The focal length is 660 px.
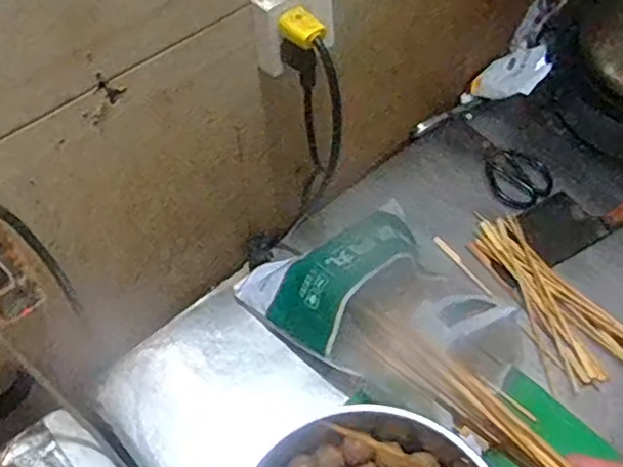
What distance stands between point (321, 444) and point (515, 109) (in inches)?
27.70

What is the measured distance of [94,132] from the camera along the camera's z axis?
0.651m

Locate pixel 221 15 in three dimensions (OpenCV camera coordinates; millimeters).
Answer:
(-90, -218, 666)

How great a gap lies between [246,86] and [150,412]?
0.450 m

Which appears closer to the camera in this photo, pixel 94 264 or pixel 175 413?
pixel 94 264

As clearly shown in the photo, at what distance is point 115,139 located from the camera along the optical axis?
0.680 metres

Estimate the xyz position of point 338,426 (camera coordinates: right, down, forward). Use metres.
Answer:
(0.032, 0.226, 0.776)

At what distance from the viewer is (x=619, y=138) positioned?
1118 mm

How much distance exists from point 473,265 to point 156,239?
477mm

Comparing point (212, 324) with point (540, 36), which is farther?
point (540, 36)

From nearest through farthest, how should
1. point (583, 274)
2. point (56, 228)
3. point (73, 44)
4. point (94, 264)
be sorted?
1. point (73, 44)
2. point (56, 228)
3. point (94, 264)
4. point (583, 274)

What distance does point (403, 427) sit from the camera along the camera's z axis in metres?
0.769

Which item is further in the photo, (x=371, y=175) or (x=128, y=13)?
(x=371, y=175)

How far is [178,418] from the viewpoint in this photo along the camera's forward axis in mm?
890

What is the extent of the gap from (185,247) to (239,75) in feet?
0.853

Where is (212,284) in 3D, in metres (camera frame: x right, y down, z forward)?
(-0.145, 0.074, 0.972)

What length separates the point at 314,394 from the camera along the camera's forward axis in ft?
2.963

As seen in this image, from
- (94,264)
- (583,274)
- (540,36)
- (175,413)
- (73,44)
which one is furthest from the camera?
(540,36)

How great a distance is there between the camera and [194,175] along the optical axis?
816mm

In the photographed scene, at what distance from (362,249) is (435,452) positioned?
0.277 metres

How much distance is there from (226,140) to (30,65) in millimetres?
282

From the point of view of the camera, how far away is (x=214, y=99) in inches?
29.29

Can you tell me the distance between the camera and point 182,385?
0.914 m
